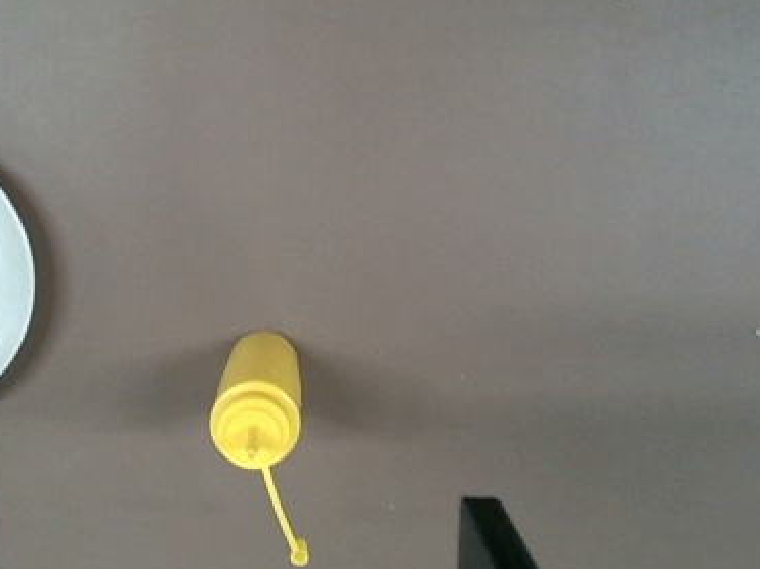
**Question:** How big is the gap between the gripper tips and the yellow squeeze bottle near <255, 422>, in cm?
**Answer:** 25.2 cm.

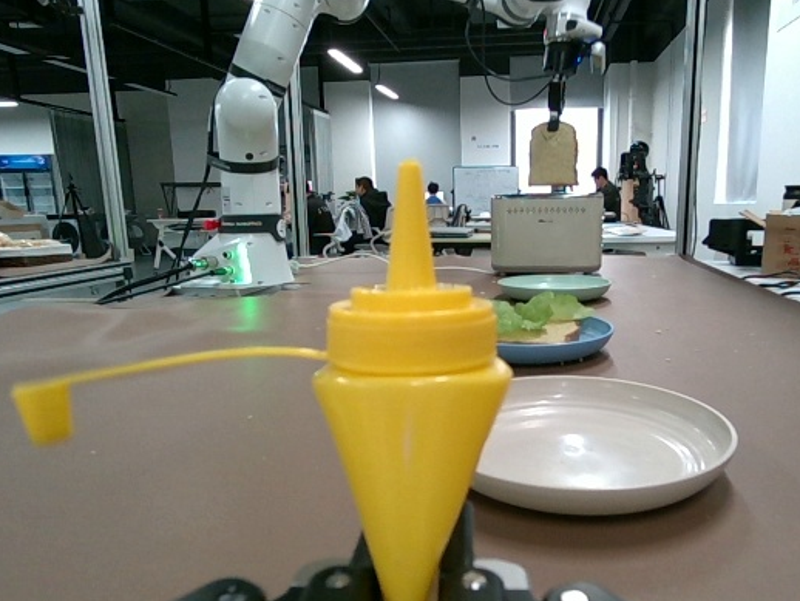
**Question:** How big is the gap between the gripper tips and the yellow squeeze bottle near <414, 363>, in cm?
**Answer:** 6.7 cm.

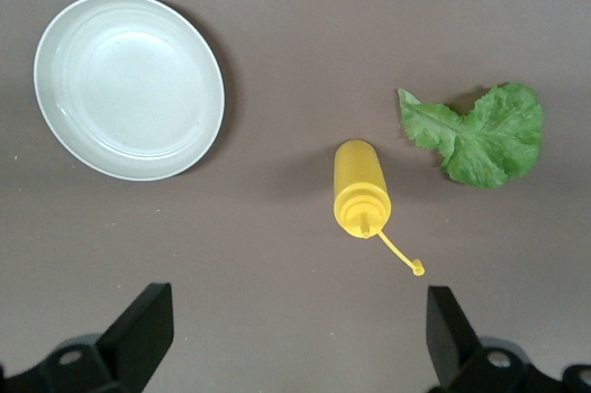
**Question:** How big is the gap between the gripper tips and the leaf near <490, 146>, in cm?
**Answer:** 36.6 cm.

